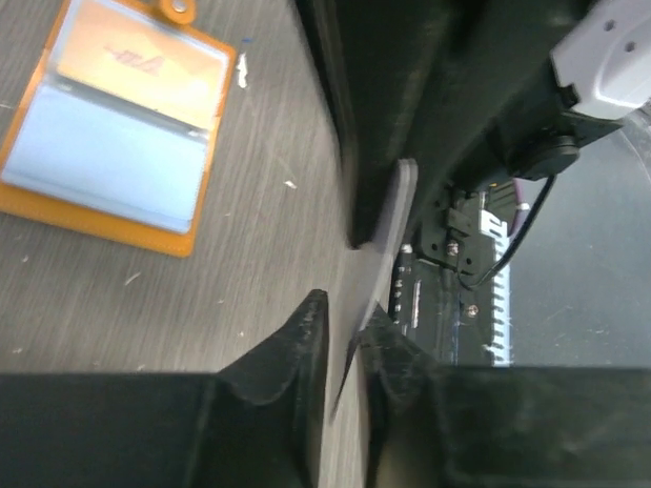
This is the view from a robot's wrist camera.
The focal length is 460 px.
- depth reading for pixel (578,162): 22 inches.
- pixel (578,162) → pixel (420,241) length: 12 inches.
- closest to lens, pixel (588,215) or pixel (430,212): Pixel (430,212).
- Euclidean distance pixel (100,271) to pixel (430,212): 10 inches.
